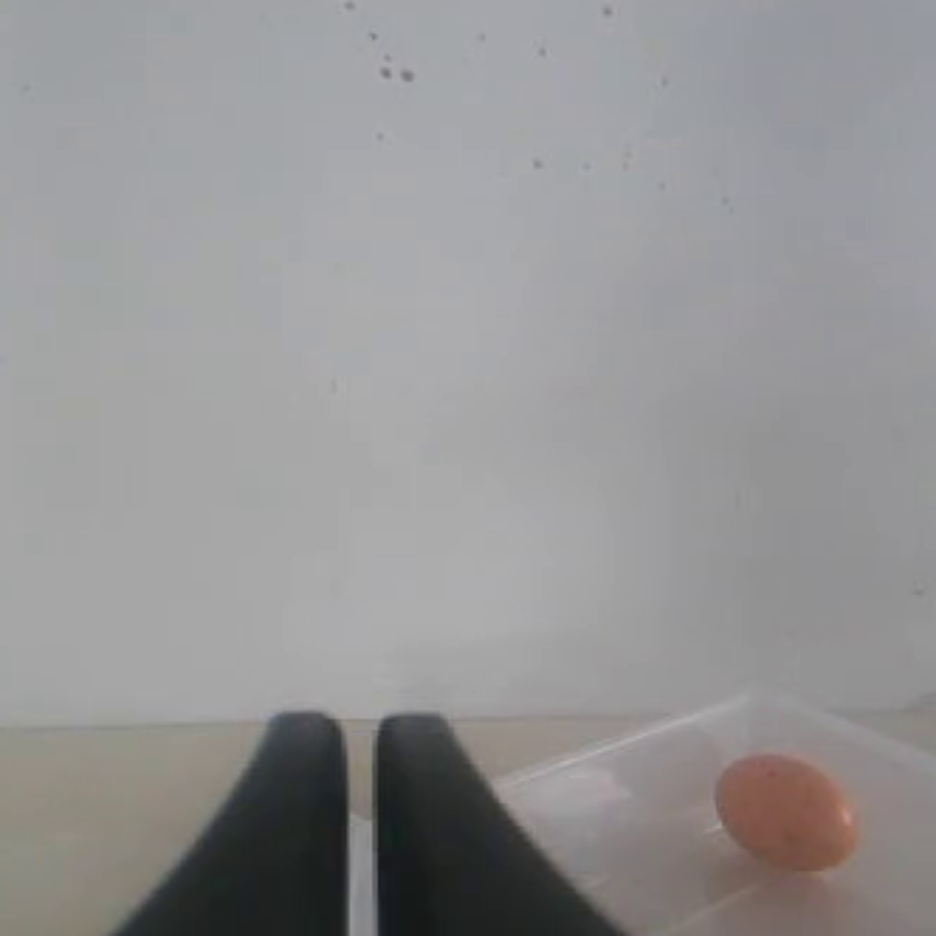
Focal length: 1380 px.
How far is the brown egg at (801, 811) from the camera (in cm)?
54.2
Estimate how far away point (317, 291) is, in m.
0.648
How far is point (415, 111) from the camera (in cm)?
61.9
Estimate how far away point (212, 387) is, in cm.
66.1
